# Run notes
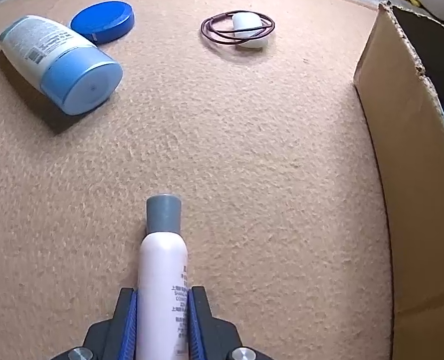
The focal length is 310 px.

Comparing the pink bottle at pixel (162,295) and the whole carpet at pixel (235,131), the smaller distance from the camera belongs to the pink bottle.
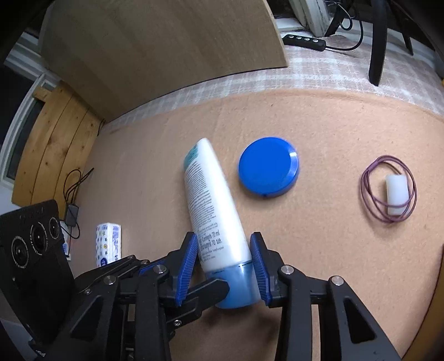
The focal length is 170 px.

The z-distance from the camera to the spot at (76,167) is 432 mm.
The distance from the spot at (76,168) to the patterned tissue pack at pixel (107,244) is 448 mm.
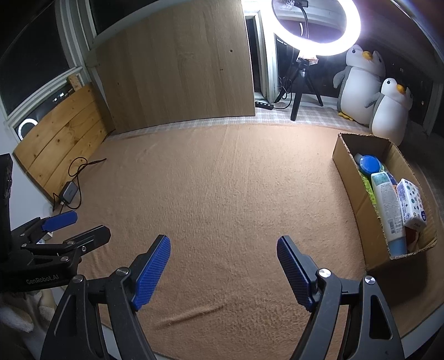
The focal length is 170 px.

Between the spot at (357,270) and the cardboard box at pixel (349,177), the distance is 160 mm.
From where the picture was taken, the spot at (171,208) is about 305 mm away.
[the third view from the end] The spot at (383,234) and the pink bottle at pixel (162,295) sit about 113 mm from each other.
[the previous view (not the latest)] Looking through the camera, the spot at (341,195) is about 106 mm away.
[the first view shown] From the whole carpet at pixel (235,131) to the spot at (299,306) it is 94 mm.
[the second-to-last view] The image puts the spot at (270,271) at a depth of 77 mm.
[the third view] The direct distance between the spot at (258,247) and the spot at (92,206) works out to 410 mm.
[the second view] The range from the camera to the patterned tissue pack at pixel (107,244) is 195 mm.
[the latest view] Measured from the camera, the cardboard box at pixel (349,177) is 241 mm away.
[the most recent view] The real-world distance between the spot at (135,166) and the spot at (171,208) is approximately 202 mm.
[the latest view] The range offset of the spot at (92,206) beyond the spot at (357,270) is 175 mm.
